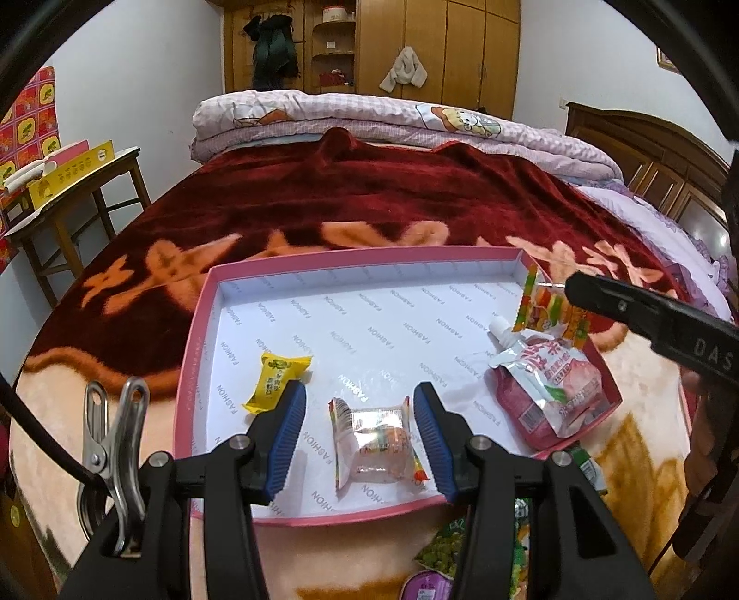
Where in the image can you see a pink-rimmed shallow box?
(206, 322)

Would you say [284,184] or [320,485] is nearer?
[320,485]

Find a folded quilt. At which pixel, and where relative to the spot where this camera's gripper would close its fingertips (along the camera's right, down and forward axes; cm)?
[371,116], offset (4.4, -68.7, 62.8)

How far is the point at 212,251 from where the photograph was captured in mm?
266

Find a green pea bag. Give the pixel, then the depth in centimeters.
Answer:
(446, 549), 9.5 centimeters

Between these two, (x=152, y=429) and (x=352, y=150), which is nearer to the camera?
(x=152, y=429)

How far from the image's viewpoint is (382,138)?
80.1cm

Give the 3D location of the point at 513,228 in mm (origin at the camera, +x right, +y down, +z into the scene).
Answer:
(231, -129, 359)

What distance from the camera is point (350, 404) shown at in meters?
0.162

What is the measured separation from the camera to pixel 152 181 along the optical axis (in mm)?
1421

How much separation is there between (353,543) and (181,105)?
274.0cm

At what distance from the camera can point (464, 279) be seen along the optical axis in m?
0.243

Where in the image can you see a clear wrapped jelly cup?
(377, 443)

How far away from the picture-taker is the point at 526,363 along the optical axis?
0.149 meters

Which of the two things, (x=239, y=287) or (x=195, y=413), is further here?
(x=239, y=287)

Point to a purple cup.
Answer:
(427, 584)

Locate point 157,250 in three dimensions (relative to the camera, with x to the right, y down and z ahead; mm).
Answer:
(-242, -78, 273)

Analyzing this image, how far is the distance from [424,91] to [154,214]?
2.644 m

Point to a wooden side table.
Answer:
(69,202)

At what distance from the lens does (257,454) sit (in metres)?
0.072

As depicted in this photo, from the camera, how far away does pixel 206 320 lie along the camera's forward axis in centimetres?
17.5

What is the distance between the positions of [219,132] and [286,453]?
103.6cm

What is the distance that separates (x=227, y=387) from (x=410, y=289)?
15.8 cm
